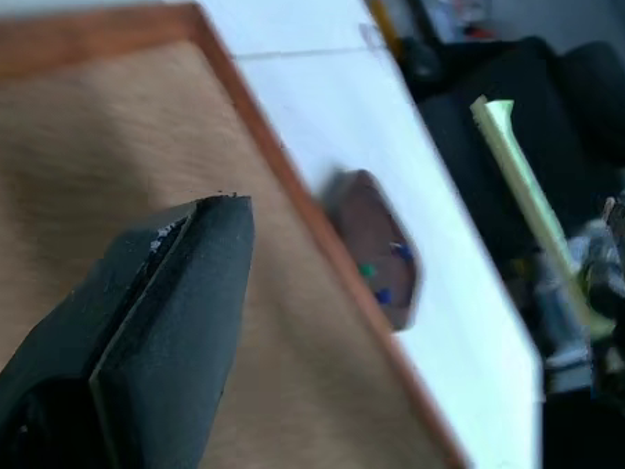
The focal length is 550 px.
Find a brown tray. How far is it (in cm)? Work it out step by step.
Pixel: (372, 258)
Edge pixels: (337, 171), (414, 309)
Size in pixels = sqrt((414 - 337)^2 + (309 - 171)^2) = 158 px
Real size ≈ 9.9 cm
Depth = focal length * real size / size in pixels = 550 * 9.9 / 158 = 34.5 cm
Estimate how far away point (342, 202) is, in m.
0.314
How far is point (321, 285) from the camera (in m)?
0.260
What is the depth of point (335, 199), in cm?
32.2
